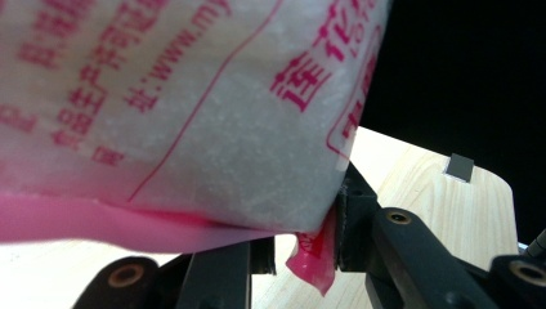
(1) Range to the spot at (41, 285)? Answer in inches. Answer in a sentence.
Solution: Looking through the camera, the spot at (41, 285) is about 5.6 in away.
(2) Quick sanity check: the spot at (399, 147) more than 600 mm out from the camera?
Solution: No.
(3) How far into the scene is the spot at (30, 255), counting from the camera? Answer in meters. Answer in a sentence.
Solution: The spot at (30, 255) has a depth from the camera of 0.155 m.
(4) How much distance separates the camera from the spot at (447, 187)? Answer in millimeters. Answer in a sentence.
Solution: From where the picture was taken, the spot at (447, 187) is about 235 mm away.
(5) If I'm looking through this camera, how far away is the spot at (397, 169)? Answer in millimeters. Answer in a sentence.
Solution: Relative to the camera, the spot at (397, 169) sits at a depth of 253 mm.
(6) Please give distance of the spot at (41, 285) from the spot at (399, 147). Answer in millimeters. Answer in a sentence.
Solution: The straight-line distance between the spot at (41, 285) and the spot at (399, 147) is 295 mm.
